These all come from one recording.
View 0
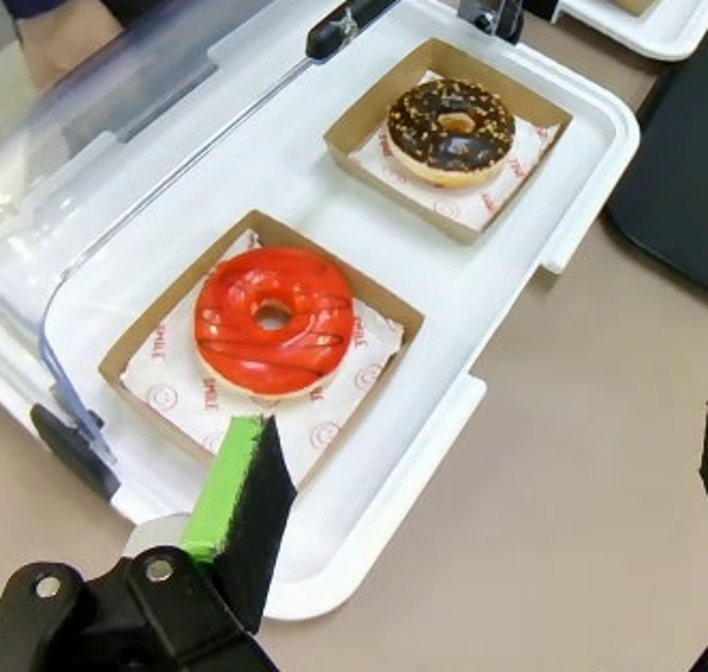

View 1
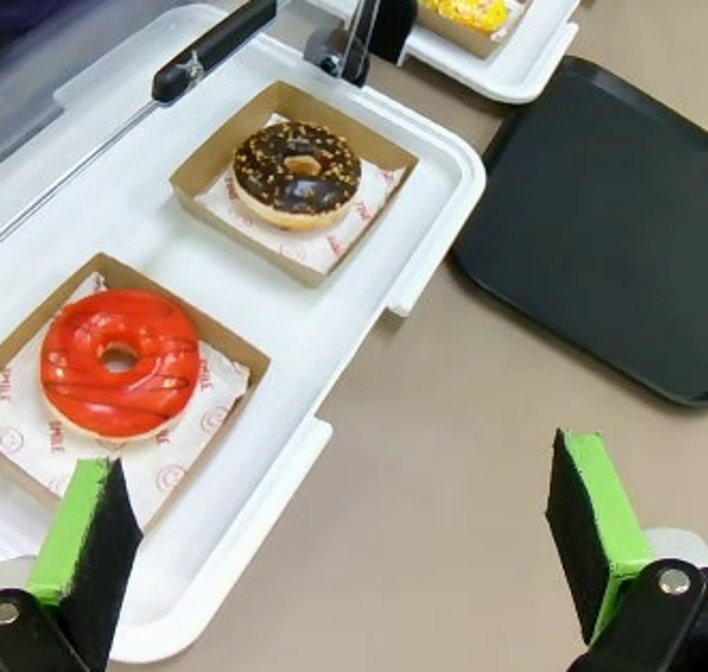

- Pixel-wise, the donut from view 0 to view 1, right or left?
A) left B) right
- A)
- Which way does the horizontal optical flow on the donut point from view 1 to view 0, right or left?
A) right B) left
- A)
